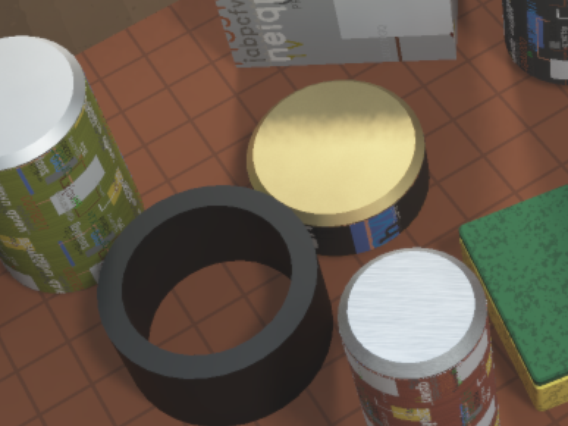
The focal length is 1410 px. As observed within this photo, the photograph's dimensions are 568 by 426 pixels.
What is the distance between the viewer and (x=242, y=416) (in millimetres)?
623

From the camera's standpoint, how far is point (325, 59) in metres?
0.73

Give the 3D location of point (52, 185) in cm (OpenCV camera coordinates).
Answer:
(-10.0, -1.2, 61.4)

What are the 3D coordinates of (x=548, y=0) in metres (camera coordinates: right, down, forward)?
(0.122, -0.098, 0.647)

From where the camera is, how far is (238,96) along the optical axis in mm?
734

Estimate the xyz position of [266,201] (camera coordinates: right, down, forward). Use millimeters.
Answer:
(-8, -5, 635)

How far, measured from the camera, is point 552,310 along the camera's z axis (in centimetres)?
59.8

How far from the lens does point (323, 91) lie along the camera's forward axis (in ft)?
2.23

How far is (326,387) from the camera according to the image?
632 millimetres

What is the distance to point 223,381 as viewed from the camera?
59.4cm

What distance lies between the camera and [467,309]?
19.25 inches

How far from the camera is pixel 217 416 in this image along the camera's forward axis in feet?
2.04
